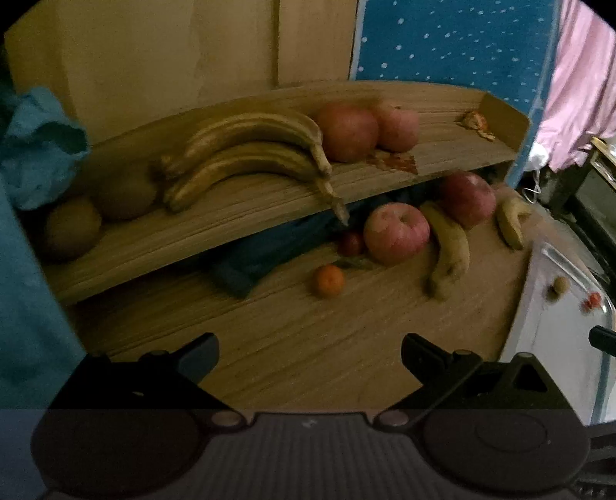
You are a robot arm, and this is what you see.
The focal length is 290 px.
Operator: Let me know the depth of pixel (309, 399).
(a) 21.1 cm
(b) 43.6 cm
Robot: (a) 21.1 cm
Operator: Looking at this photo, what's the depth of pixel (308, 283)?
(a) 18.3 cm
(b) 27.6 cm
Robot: (b) 27.6 cm
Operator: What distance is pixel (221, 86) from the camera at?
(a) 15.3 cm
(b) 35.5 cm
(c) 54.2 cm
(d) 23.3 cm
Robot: (d) 23.3 cm
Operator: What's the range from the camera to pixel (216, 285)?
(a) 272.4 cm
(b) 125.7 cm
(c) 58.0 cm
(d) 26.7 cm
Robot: (d) 26.7 cm
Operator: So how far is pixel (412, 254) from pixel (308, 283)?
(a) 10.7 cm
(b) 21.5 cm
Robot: (a) 10.7 cm
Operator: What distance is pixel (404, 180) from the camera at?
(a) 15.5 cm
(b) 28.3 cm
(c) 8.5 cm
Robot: (b) 28.3 cm
